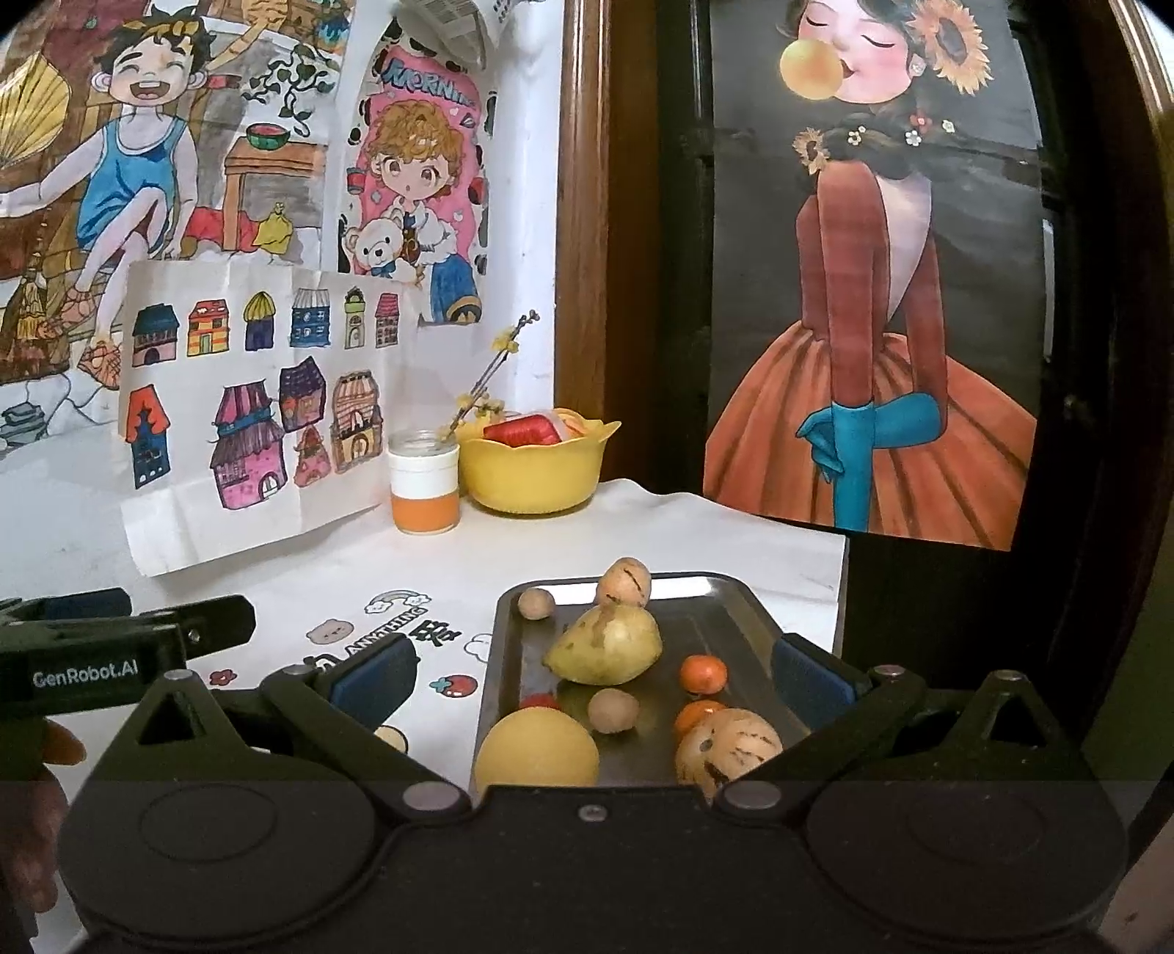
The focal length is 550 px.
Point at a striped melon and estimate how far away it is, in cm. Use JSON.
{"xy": [624, 582], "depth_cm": 41.1}
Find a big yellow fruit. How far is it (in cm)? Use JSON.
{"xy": [535, 752], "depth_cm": 21.7}
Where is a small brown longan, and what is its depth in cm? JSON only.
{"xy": [535, 604], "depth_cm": 42.3}
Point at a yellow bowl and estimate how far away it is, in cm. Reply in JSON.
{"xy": [538, 475], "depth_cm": 61.4}
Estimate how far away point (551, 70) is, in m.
0.65
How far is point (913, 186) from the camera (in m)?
0.67
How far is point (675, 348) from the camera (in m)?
0.92
